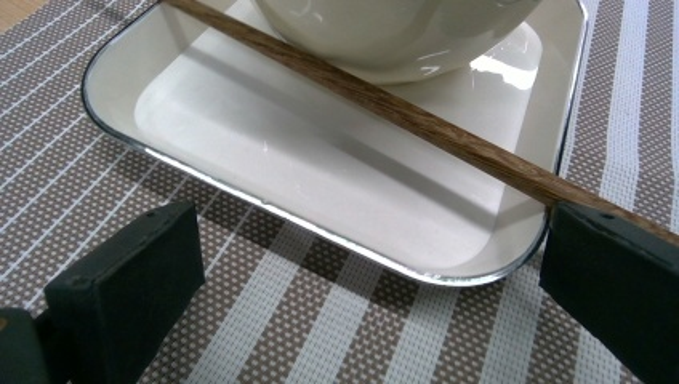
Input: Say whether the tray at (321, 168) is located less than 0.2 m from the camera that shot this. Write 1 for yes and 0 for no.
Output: 1
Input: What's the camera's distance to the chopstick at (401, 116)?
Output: 0.093 m
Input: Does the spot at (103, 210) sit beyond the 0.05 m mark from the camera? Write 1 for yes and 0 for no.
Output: 1
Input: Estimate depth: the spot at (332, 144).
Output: 0.123 m
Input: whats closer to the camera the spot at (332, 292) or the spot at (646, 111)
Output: the spot at (332, 292)
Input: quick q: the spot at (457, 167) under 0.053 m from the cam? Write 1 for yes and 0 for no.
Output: 0
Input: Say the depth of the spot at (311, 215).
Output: 0.110 m
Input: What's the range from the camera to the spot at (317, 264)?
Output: 0.104 m
